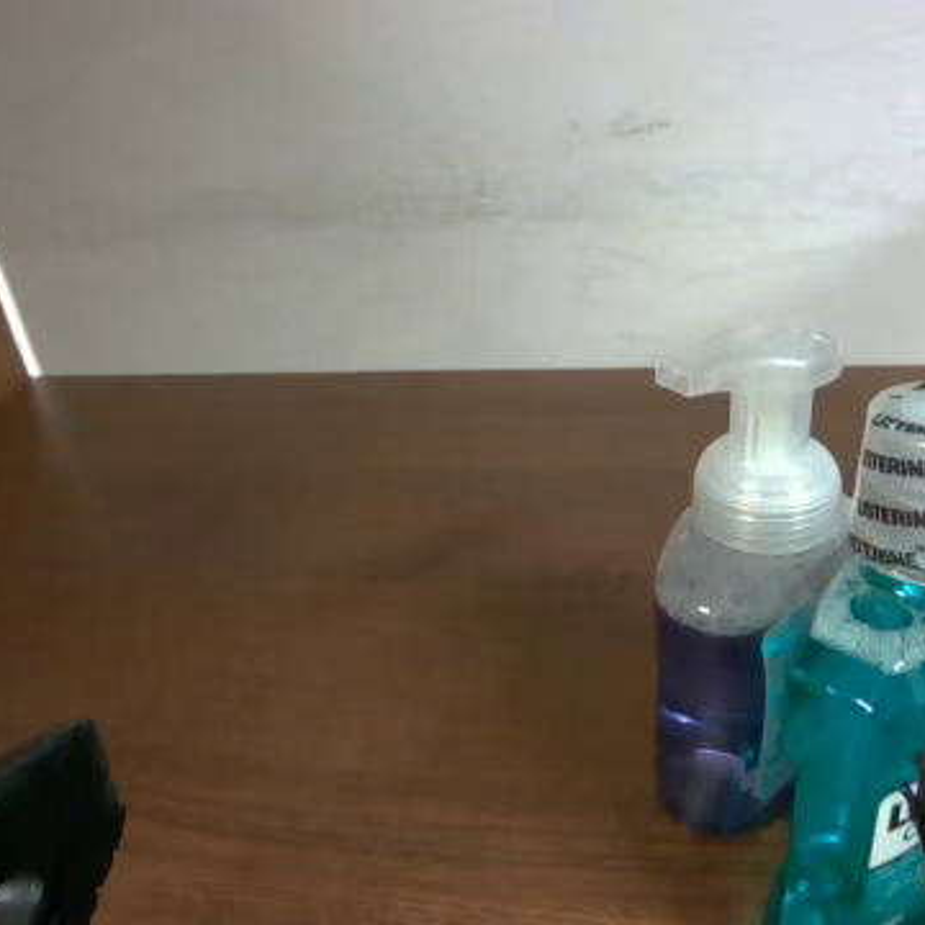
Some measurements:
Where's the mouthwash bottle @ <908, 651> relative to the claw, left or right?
right
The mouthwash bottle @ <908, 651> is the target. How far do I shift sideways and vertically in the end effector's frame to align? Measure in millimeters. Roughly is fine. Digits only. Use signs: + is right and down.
(76, 32)
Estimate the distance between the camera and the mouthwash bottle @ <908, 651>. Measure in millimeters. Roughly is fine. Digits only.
162
